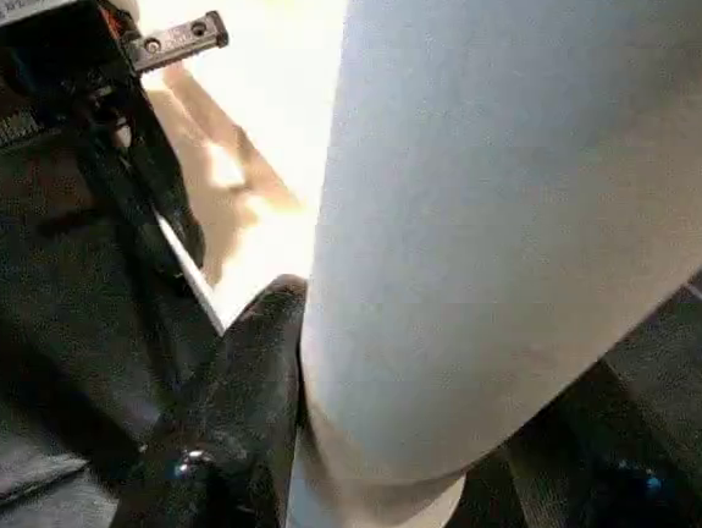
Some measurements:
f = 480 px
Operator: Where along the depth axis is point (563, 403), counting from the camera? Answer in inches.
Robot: 3
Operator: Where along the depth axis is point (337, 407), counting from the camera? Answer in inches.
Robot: 3
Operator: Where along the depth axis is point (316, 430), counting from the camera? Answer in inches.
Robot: 3
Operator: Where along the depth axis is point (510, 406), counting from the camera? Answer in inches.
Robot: 3
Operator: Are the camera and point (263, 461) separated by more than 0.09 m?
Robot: no
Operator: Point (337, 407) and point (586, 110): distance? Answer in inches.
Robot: 2
